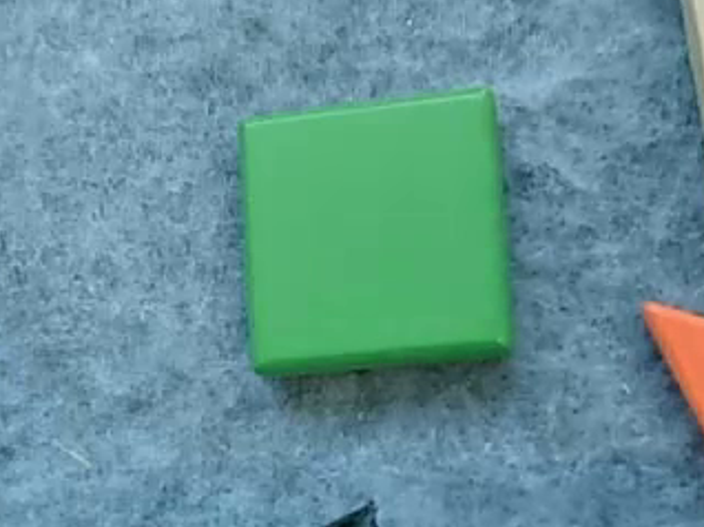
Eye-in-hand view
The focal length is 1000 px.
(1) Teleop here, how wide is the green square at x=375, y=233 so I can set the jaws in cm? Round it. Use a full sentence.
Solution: A gripper closing on the green square at x=375, y=233 needs an opening of about 3 centimeters.
